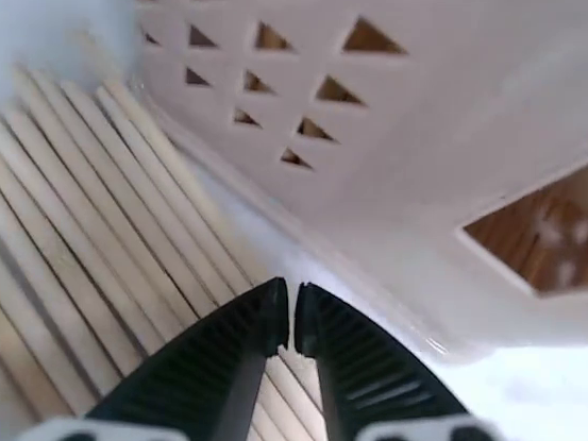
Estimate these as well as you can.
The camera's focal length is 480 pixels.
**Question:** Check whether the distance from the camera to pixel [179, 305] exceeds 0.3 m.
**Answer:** no

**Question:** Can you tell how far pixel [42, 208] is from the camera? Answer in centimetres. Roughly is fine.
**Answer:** The camera is 14 cm from pixel [42, 208].

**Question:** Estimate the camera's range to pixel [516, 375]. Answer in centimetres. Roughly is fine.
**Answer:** I'd estimate 16 cm.

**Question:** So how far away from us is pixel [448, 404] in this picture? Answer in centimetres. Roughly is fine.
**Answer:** Maybe 9 cm.

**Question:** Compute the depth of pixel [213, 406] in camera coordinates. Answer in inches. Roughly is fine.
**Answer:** About 4 in from the camera.

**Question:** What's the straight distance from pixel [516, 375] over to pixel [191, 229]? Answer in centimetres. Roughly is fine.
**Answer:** Approximately 12 cm.

